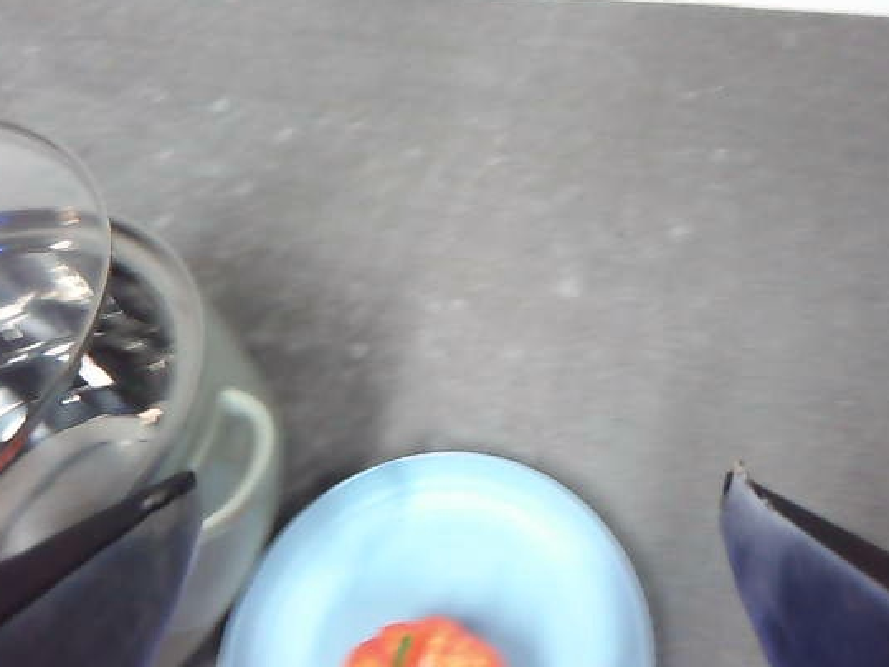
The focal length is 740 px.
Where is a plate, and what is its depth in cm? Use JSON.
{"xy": [478, 540], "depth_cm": 39.7}
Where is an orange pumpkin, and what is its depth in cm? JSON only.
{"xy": [415, 662], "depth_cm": 31.2}
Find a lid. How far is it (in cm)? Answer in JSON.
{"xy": [15, 227], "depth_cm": 37.9}
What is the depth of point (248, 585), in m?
0.37
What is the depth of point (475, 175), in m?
0.57
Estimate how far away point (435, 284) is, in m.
0.51
